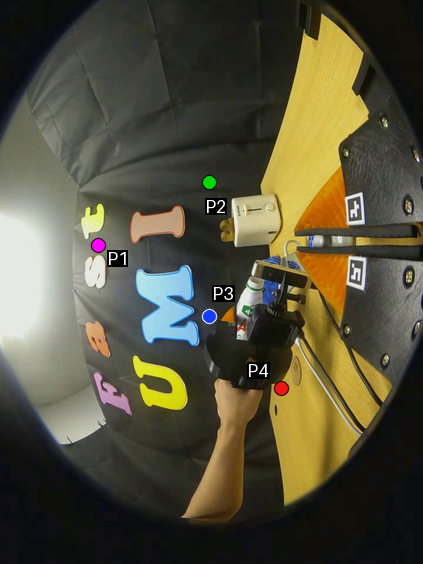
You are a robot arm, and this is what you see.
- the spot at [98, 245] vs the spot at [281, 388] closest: the spot at [281, 388]
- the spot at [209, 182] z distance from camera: 74.2 centimetres
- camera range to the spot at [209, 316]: 79.3 centimetres
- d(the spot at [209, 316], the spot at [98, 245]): 83.7 centimetres
